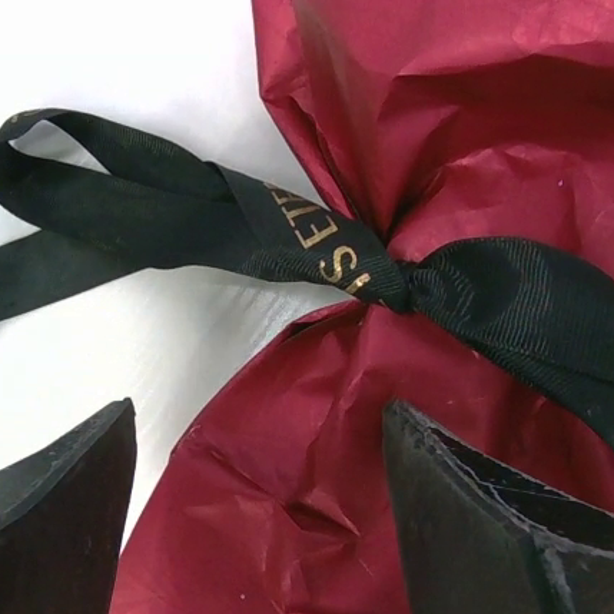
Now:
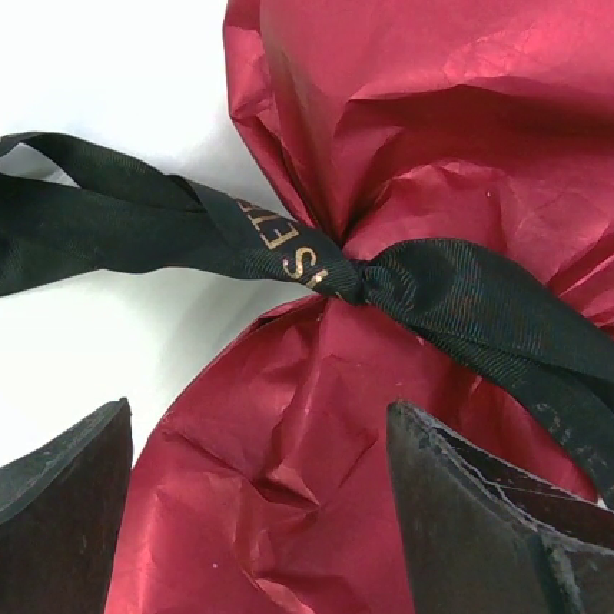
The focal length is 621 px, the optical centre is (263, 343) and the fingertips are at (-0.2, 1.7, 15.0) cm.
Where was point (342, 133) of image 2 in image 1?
[388, 114]
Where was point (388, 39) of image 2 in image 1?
[443, 2]
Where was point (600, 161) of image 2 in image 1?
out of view
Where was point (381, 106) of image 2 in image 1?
[434, 82]
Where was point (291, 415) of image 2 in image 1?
[327, 433]
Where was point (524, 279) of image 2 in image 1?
[601, 283]
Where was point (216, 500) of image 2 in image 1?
[246, 525]
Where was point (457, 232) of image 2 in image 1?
[521, 229]
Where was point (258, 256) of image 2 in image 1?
[291, 256]
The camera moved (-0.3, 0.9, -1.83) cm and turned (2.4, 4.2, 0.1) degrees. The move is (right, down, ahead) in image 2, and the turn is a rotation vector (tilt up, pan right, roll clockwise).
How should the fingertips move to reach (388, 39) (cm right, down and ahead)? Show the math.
Match in image 1: (443, 2)
Lens distortion: small
Corrected for the turn = (443, 2) rotated by (-2.4, -4.2, -0.1) degrees = (391, 41)
Disparity in x = 391 - 388 = 3 px, too small to triangulate
Estimated depth ≈ 14.0 cm
Right of the camera = (x - centre x) * depth / focal length = (388 - 263) * 14.0 / 621 = 2.8 cm
Down from the camera = (y - centre y) * depth / focal length = (39 - 343) * 14.0 / 621 = -6.9 cm
Offset = (right, down, depth) - fingertips = (2.8, -6.9, 14.0) - (-0.2, 1.7, 15.0) = (3.0, -8.6, -1.0) cm
If I closed now, would that point be between the fingertips? no
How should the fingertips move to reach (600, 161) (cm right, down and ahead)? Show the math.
Match in image 1: out of view, so can't triangulate
Estimated depth ≈ 15.0 cm
Right of the camera = (x - centre x) * depth / focal length = (600 - 263) * 15.0 / 621 = 8.1 cm
Down from the camera = (y - centre y) * depth / focal length = (161 - 343) * 15.0 / 621 = -4.4 cm
Offset = (right, down, depth) - fingertips = (8.1, -4.4, 15.0) - (-0.2, 1.7, 15.0) = (8.3, -6.1, 0.0) cm
If I closed now, would that point be between the fingertips? no
